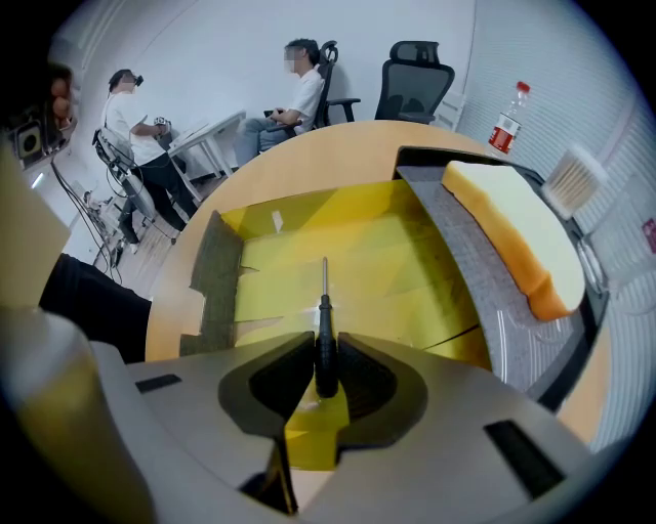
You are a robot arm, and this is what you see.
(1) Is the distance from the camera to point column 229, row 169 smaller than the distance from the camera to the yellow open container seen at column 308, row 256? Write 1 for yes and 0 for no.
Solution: 0
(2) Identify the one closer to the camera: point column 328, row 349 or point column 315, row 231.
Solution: That's point column 328, row 349.
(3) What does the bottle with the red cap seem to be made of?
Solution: It seems to be made of clear plastic.
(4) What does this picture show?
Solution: A gripper holds a black-handled screwdriver over a yellow-lined area on a round table, with a bread-shaped object on a grey tray to the right and two people in the background.
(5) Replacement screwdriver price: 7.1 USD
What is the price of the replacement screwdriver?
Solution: The replacement screwdriver costs 7.1 USD.
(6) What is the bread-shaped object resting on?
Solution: It is resting on a grey tray with a black edge.
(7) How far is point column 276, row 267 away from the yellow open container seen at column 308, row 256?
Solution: I'd say 34mm.
